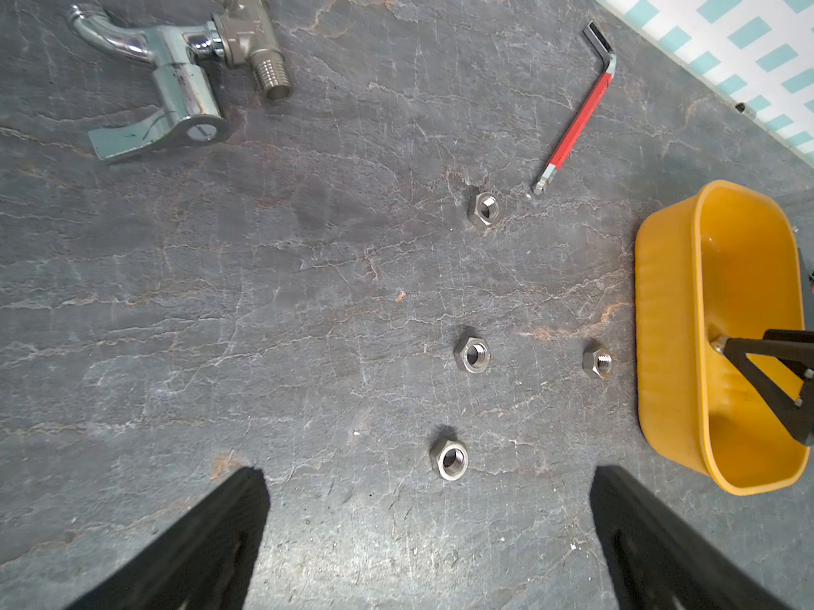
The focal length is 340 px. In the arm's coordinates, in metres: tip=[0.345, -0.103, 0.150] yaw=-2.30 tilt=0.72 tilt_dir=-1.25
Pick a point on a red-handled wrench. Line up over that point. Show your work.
Red-handled wrench: pixel (593, 34)
Where the gripper would land: (337, 410)
Error right in the picture ≈ 0.237 m
Error up in the picture ≈ 0.327 m
Picture right, in the arm's axes = (cos(yaw), sin(yaw)) = (cos(-2.30), sin(-2.30)) = (-0.666, -0.746)
Picture up, in the arm's axes = (-sin(yaw), cos(yaw)) = (0.746, -0.666)
Move = error right · picture right + error up · picture up = 0.237 · (-0.666, -0.746) + 0.327 · (0.746, -0.666) = (0.086, -0.395) m
Target = tip + move = (0.345, -0.103) + (0.086, -0.395) = (0.431, -0.498) m
Distance to move = √(0.086² + (-0.395)²) = 0.404 m
Lined up before moving (within 0.02 m)? 0.404 ≥ 0.02, so no
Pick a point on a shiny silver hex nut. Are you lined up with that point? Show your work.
Shiny silver hex nut: pixel (485, 208)
Where the gripper would land: (337, 410)
Error right in the picture ≈ 0.111 m
Error up in the picture ≈ 0.140 m
Picture right, in the arm's axes = (cos(yaw), sin(yaw)) = (cos(-2.30), sin(-2.30)) = (-0.666, -0.746)
Picture up, in the arm's axes = (-sin(yaw), cos(yaw)) = (0.746, -0.666)
Move = error right · picture right + error up · picture up = 0.111 · (-0.666, -0.746) + 0.140 · (0.746, -0.666) = (0.031, -0.176) m
Target = tip + move = (0.345, -0.103) + (0.031, -0.176) = (0.376, -0.279) m
Distance to move = √(0.031² + (-0.176)²) = 0.179 m
Lined up (within 0.02 m)? 0.179 ≥ 0.02, so no
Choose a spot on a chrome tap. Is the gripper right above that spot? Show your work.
Chrome tap: pixel (237, 39)
Where the gripper would land: (337, 410)
Error right in the picture ≈ -0.068 m
Error up in the picture ≈ 0.202 m
Picture right, in the arm's axes = (cos(yaw), sin(yaw)) = (cos(-2.30), sin(-2.30)) = (-0.666, -0.746)
Picture up, in the arm's axes = (-sin(yaw), cos(yaw)) = (0.746, -0.666)
Move = error right · picture right + error up · picture up = -0.068 · (-0.666, -0.746) + 0.202 · (0.746, -0.666) = (0.196, -0.084) m
Target = tip + move = (0.345, -0.103) + (0.196, -0.084) = (0.541, -0.187) m
Distance to move = √(0.196² + (-0.084)²) = 0.213 m
Lined up (within 0.02 m)? 0.213 ≥ 0.02, so no
